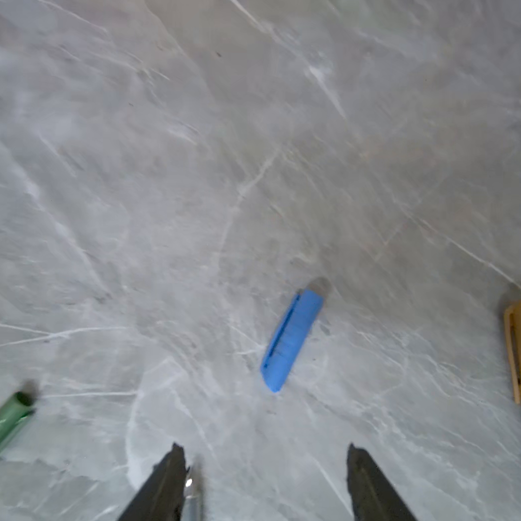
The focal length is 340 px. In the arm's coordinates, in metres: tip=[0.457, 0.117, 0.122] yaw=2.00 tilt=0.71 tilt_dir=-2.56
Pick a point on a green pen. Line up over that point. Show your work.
Green pen: at (191, 520)
Where the gripper would land: (282, 413)
Error right in the image ~ -0.053 m
Error up in the image ~ -0.053 m
Image right, in the arm's axes = (cos(yaw), sin(yaw)) = (cos(2.00), sin(2.00)) = (-0.416, 0.909)
Image up, in the arm's axes = (-sin(yaw), cos(yaw)) = (-0.909, -0.416)
Move = error right * image right + error up * image up = -0.053 * (-0.416, 0.909) + (-0.053) * (-0.909, -0.416) = (0.070, -0.026) m
Target = tip + move = (0.457, 0.117) + (0.070, -0.026) = (0.527, 0.091) m
Distance to move = sqrt(0.070**2 + (-0.026)**2) = 0.075 m
Lined up before the move (within 0.02 m)? 0.075 >= 0.02, so no
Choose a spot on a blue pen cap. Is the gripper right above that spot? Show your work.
Blue pen cap: at (301, 313)
Where the gripper would land: (282, 413)
Error right in the image ~ 0.012 m
Error up in the image ~ 0.054 m
Image right, in the arm's axes = (cos(yaw), sin(yaw)) = (cos(2.00), sin(2.00)) = (-0.416, 0.909)
Image up, in the arm's axes = (-sin(yaw), cos(yaw)) = (-0.909, -0.416)
Move = error right * image right + error up * image up = 0.012 * (-0.416, 0.909) + 0.054 * (-0.909, -0.416) = (-0.054, -0.012) m
Target = tip + move = (0.457, 0.117) + (-0.054, -0.012) = (0.403, 0.105) m
Distance to move = sqrt((-0.054)**2 + (-0.012)**2) = 0.055 m
Lined up (within 0.02 m)? 0.055 >= 0.02, so no
